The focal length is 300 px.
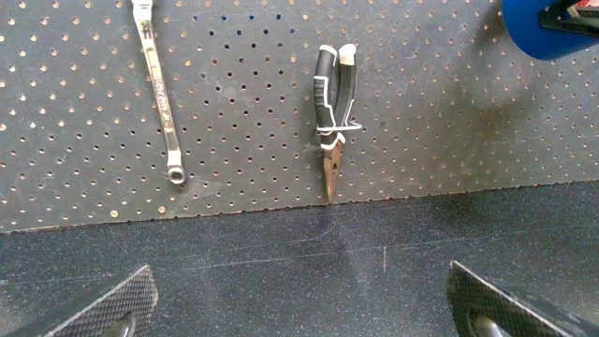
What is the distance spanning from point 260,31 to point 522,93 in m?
0.308

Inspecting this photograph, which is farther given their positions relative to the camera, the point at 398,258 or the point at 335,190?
the point at 335,190

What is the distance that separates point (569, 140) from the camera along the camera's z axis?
38.1cm

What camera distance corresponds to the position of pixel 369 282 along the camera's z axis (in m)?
0.275

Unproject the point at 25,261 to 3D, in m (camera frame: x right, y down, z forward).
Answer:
(-0.265, 0.091, 0.297)

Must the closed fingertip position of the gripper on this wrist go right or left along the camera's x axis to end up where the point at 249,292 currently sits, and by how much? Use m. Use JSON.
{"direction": "left", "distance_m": 0.039}

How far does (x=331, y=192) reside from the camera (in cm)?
35.6

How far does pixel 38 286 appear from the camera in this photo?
0.894 feet

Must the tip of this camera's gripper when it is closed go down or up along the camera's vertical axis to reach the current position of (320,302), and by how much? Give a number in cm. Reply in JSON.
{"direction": "down", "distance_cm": 7.8}

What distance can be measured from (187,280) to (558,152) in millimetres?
467

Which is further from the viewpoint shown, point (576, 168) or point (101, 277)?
point (576, 168)

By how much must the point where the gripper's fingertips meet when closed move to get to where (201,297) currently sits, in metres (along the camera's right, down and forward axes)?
(-0.080, 0.076, 0.166)

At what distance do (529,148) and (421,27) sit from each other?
215mm

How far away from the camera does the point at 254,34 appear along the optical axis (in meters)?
0.291

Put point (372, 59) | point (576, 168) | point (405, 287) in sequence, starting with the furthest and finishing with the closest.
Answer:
point (576, 168) → point (372, 59) → point (405, 287)

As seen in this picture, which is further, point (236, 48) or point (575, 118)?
point (575, 118)

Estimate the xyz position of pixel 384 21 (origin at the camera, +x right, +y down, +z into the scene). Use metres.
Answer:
(0.091, -0.148, 0.303)

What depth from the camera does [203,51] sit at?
0.955ft

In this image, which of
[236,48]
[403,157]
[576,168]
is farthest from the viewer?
[576,168]

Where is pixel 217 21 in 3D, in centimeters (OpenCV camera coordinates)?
(-7.1, -13.9, 28.3)

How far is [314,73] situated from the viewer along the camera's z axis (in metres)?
0.312

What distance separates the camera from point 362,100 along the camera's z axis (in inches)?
13.01

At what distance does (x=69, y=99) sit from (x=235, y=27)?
6.88 inches

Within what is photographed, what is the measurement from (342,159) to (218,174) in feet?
0.465

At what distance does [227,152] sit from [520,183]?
37.9cm

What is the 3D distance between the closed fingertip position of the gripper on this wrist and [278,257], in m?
0.211

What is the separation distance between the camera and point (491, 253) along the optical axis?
0.302 metres
